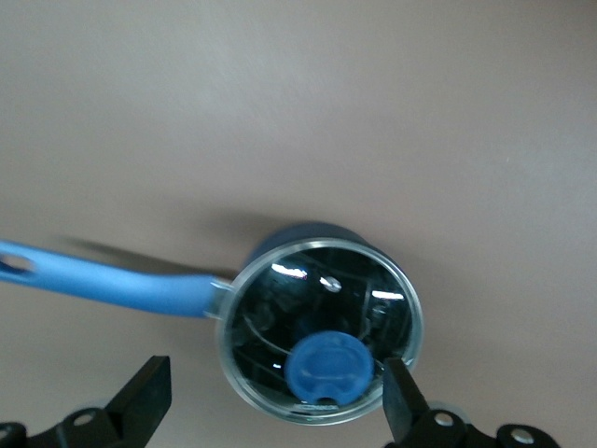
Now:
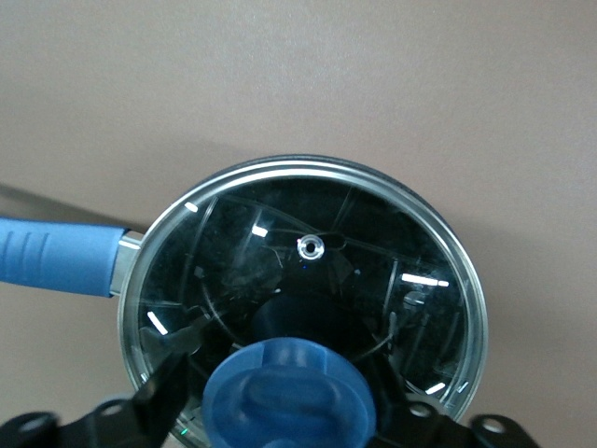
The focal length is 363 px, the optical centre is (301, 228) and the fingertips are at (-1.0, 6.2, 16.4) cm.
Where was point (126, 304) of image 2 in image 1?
[227, 324]
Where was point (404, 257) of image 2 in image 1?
[374, 281]
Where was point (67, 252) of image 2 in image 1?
[186, 293]
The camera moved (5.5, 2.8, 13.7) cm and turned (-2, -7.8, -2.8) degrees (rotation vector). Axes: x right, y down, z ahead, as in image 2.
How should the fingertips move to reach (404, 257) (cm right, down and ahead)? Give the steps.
Match in image 1: (374, 281)
Lens distortion: small
Without the rotation = (374, 281) rotated by (2, 7.8, 2.8) degrees = (424, 275)
Parallax in x = 424 - 404 = 20 px
Pixels from centre = 424 - 301 = 123 px
Depth = (focal length * move right - pixels from centre * move ahead) / parallax = (363 * 5.5 - 123 * 13.7) / 20 = (1996.5 - 1685.1) / 20 = 311.4 / 20 = 15.6 cm
Right of the camera = (x - centre x) * depth / focal length = (404 - 301) * 15.6 / 363 = 4.4 cm
Down from the camera = (y - centre y) * depth / focal length = (257 - 228) * 15.6 / 363 = 1.2 cm
Offset = (right, down, depth) - fingertips = (4.4, 1.2, 15.6) - (-1.0, 6.2, 16.4) = (5.4, -5.0, -0.8) cm
If I closed now, would that point be between the fingertips? no
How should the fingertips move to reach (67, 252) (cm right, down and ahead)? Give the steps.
Match in image 1: (186, 293)
Lens distortion: small
Without the rotation = (186, 293) rotated by (2, 7.8, 2.8) degrees = (236, 274)
Parallax in x = 236 - 67 = 169 px
Pixels from centre = 236 - 301 = -65 px
Depth = (focal length * move right - pixels from centre * move ahead) / parallax = (363 * 5.5 - (-65) * 13.7) / 169 = (1996.5 - (-890.5)) / 169 = 2887 / 169 = 17.1 cm
Right of the camera ~ -11.2 cm
Down from the camera ~ 1.2 cm
Offset = (right, down, depth) - fingertips = (-11.2, 1.2, 17.1) - (-1.0, 6.2, 16.4) = (-10.2, -5.0, 0.7) cm
If I closed now, would that point be between the fingertips? no
